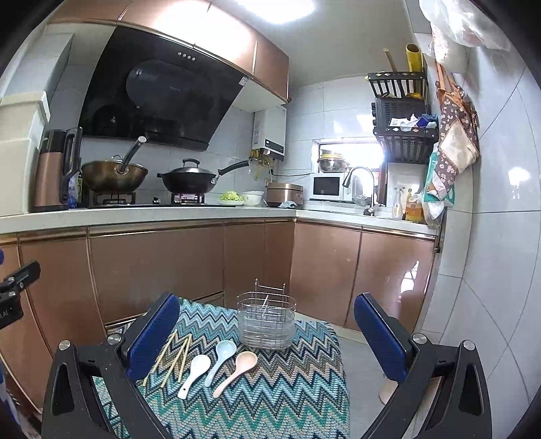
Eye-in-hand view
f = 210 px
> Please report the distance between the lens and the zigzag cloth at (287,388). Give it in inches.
13.5 in
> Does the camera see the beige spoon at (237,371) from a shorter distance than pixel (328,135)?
Yes
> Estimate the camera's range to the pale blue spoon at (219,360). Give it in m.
0.413 m
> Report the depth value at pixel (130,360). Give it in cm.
5.7 cm
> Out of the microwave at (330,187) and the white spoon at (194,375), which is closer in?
The white spoon
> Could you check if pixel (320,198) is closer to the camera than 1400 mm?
No
